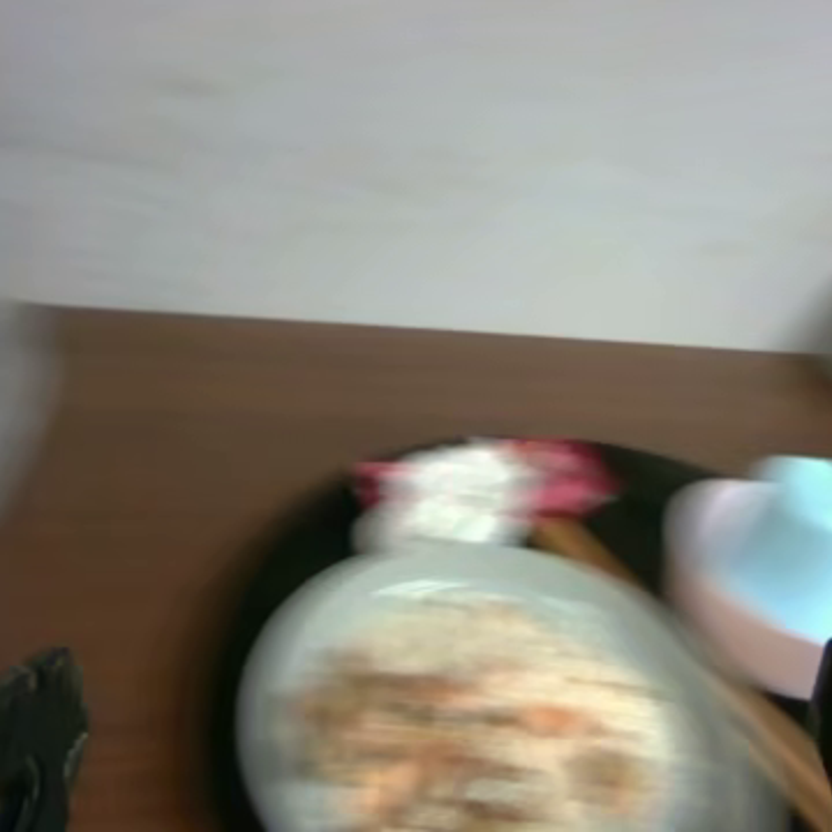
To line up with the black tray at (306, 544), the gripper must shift left.
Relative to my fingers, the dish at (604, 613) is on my right.
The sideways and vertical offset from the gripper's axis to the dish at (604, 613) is 7.0 cm to the right and 16.2 cm down.
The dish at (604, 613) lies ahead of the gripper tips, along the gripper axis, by 20.1 cm.
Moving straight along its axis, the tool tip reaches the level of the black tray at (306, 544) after 23.1 cm.
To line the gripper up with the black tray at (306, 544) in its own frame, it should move 7.2 cm to the left and 14.5 cm down.
